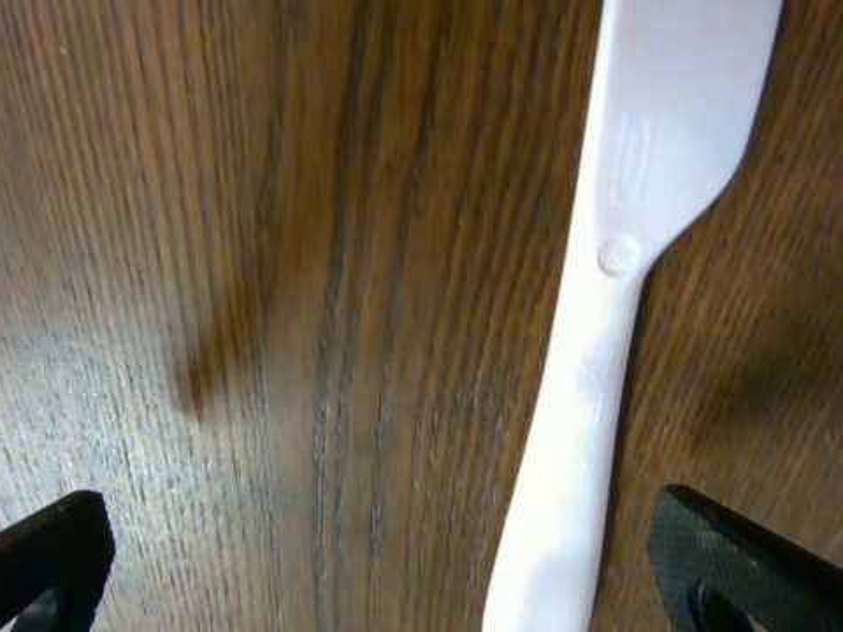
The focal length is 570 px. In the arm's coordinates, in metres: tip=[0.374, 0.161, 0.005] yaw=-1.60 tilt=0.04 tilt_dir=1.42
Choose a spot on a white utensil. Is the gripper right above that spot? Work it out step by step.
White utensil: pixel (685, 50)
Where the gripper would land: (383, 458)
Offset right in the image ≈ 0.039 m
Offset up in the image ≈ 0.071 m
Image right, in the arm's axes = (cos(yaw), sin(yaw)) = (cos(-1.60), sin(-1.60)) = (-0.029, -1.000)
Image up, in the arm's axes = (-sin(yaw), cos(yaw)) = (1.000, -0.029)
Move = offset right × image right + offset up × image up = 0.039 × (-0.029, -1.000) + 0.071 × (1.000, -0.029) = (0.070, -0.041) m
Goal = tip + move = (0.374, 0.161) + (0.070, -0.041) = (0.444, 0.120) m
Distance to move = √(0.070² + (-0.041)²) = 0.081 m
Lined up (within 0.02 m)? 0.081 ≥ 0.02, so no
